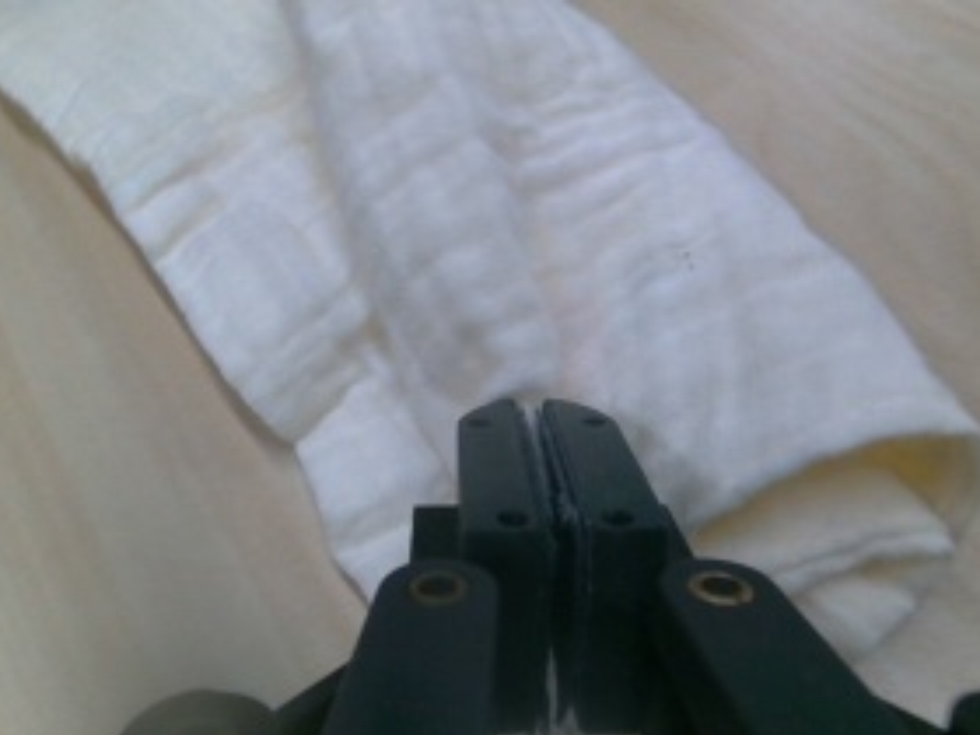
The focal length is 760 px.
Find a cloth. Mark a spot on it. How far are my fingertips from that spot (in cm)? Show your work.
Where the fingertips would meet: at (524, 463), depth ≈ 11.2 cm
Cloth: at (446, 222), depth ≈ 11.8 cm
Ahead = object depth - fingertip depth = 11.8 - 11.2 = 0.6 cm
Right of the fingertips ≈ -1.2 cm
Down from the fingertips ≈ -3.7 cm
Total distance = √(ahead² + right² + down²) = √(0.6² + (-1.2)² + (-3.7)²) = 3.9 cm
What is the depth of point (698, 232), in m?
0.106
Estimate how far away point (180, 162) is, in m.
0.157
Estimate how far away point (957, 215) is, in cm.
12.5
